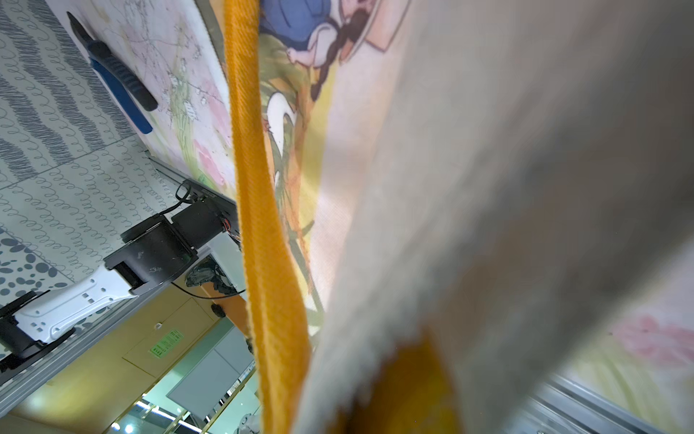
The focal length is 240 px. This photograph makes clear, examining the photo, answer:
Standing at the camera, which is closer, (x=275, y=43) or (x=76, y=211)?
(x=275, y=43)

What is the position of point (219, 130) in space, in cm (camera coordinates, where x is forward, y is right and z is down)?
(26.2, -13.4, -8.2)

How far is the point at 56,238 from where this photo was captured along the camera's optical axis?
19.48 inches

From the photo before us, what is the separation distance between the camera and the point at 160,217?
362 mm

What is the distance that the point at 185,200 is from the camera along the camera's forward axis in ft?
1.515

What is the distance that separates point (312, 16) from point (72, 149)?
2.101 ft

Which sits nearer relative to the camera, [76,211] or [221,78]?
[221,78]

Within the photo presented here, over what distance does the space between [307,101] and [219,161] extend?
0.222 m

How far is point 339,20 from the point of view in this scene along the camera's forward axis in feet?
0.336

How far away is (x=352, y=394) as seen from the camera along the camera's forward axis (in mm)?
67

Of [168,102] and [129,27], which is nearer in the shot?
[129,27]

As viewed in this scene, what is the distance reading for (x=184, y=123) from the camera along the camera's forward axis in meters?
0.312

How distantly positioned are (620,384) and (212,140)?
1.253 ft

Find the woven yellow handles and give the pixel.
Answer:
[262, 226]

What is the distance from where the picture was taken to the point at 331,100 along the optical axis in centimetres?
12.6

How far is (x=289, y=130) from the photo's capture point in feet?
0.540

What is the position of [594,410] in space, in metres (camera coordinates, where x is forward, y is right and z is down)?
(0.155, 0.160, 0.118)
